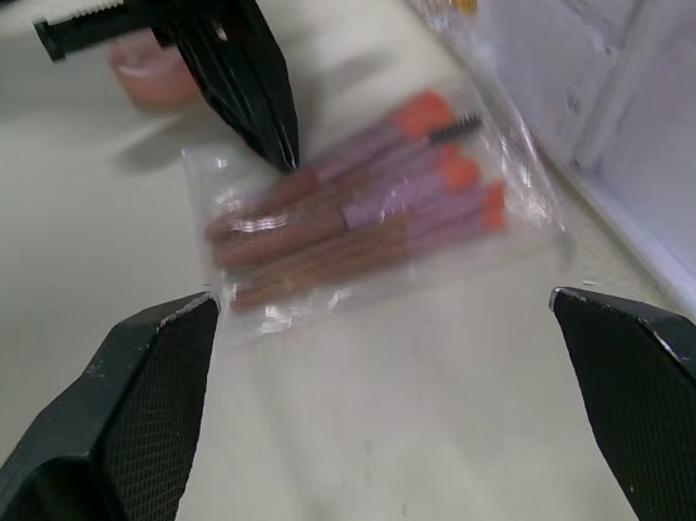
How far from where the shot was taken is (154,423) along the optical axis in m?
0.068

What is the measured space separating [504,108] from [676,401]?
0.153 metres

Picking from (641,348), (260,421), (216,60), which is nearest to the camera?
(641,348)

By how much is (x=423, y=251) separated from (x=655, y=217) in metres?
0.072

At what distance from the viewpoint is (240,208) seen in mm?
186

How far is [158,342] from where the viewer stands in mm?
71

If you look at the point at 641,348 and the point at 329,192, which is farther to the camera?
the point at 329,192

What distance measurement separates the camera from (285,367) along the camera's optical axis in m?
0.156

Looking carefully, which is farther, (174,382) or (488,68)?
(488,68)

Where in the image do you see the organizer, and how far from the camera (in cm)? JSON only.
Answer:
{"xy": [645, 78], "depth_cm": 13.2}

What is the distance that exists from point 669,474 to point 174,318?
0.249ft

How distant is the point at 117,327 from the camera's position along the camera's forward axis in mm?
73

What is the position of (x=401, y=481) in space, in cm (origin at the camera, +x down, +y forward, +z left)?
(6.2, 13.6, -1.5)

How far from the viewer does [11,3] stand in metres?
0.270

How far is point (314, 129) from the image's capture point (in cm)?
20.2

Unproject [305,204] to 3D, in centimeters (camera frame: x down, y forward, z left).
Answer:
(-2.0, 17.6, 1.5)

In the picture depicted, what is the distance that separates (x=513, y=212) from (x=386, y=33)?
11.3 centimetres

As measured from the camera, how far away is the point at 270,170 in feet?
0.634
